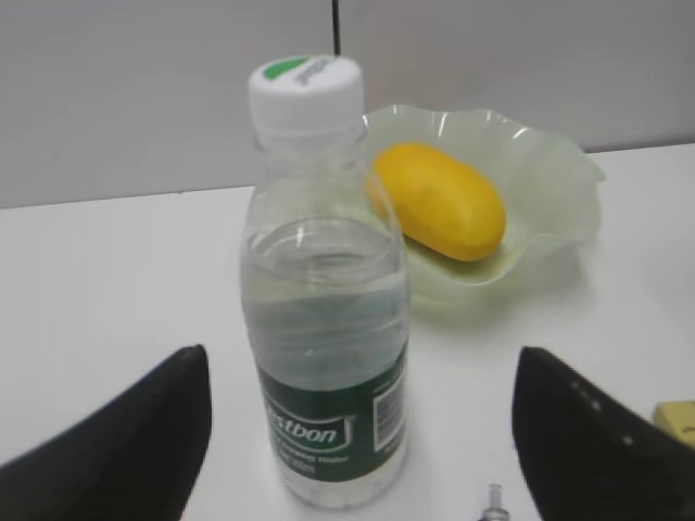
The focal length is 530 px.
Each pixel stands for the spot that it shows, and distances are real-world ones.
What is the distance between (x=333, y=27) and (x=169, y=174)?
0.172m

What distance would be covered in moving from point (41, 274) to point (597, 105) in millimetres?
444

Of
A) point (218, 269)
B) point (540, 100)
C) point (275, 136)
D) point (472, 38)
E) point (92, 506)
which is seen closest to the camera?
point (92, 506)

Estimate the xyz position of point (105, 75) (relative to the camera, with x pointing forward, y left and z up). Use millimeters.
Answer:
(381, 171, 117)

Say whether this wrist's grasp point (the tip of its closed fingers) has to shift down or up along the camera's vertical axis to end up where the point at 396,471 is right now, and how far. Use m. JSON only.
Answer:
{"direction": "down", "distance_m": 0.068}

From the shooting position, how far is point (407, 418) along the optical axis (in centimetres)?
25.7

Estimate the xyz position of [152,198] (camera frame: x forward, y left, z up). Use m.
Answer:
(0.433, 0.158, 0.035)

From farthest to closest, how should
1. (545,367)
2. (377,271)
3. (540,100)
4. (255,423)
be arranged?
(540,100) → (255,423) → (377,271) → (545,367)

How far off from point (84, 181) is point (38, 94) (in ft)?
0.238

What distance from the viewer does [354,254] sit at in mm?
159

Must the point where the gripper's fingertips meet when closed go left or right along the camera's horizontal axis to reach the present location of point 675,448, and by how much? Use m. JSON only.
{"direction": "right", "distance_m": 0.045}

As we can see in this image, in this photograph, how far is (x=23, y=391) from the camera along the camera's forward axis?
280mm

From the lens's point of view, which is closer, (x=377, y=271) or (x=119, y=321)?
(x=377, y=271)

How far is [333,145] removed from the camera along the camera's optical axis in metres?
0.142

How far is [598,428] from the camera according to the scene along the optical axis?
0.274 ft

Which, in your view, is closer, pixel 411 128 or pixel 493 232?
pixel 493 232

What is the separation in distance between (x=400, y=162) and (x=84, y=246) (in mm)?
231

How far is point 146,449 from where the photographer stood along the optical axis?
0.291 feet

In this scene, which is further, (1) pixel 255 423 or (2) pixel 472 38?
(2) pixel 472 38

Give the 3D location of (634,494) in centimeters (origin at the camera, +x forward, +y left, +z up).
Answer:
(7.1, -3.8, -3.4)

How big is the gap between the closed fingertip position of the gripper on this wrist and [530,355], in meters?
0.037

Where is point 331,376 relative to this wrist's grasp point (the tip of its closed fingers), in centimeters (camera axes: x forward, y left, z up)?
(5.3, 0.8, -1.2)

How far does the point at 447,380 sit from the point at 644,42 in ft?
1.071

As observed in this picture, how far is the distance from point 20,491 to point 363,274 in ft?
0.349

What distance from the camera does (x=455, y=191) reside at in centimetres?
32.7

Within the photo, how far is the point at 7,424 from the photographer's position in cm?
26.4

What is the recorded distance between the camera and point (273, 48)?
1.256 feet
